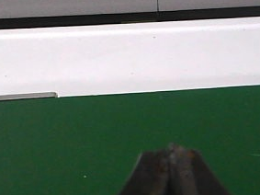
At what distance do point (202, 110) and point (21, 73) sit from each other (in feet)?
0.74

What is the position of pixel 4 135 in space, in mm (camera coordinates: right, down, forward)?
(-101, 30, 375)

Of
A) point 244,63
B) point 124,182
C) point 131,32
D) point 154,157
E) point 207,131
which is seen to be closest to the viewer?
point 154,157

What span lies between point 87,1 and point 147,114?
8.28 inches

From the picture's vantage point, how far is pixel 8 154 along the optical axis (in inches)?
14.33

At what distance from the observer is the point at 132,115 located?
0.38 metres

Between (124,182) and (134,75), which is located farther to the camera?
(134,75)

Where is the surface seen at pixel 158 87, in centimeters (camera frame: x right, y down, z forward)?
(3.0, -1.0, 48.1)

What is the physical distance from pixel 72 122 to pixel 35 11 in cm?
21.9

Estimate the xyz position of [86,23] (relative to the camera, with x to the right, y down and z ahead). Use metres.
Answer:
(-0.054, -0.092, 0.564)

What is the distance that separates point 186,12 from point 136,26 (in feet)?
0.23

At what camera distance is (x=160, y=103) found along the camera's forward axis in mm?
382

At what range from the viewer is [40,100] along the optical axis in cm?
39.3

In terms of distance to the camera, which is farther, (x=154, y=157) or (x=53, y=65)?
(x=53, y=65)

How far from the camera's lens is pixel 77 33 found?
0.54 m

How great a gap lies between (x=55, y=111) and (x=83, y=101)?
0.03 metres

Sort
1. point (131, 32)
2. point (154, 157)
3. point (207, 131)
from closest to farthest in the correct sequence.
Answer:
1. point (154, 157)
2. point (207, 131)
3. point (131, 32)

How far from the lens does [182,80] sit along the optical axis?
0.48 meters

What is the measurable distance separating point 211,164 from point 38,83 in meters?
0.23

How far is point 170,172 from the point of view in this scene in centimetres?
10.3

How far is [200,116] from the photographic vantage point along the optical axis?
0.37 meters

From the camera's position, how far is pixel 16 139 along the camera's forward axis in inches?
14.64
